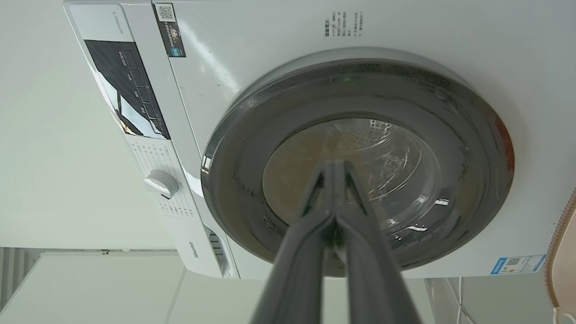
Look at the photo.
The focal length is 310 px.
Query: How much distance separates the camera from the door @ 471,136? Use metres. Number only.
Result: 0.398
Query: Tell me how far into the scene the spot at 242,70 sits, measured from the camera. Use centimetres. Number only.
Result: 42.3
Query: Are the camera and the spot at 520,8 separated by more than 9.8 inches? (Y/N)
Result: Y
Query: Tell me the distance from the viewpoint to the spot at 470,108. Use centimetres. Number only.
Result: 36.8
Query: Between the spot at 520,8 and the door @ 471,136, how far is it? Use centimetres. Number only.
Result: 16.8
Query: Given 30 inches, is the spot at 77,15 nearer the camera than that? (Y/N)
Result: Y
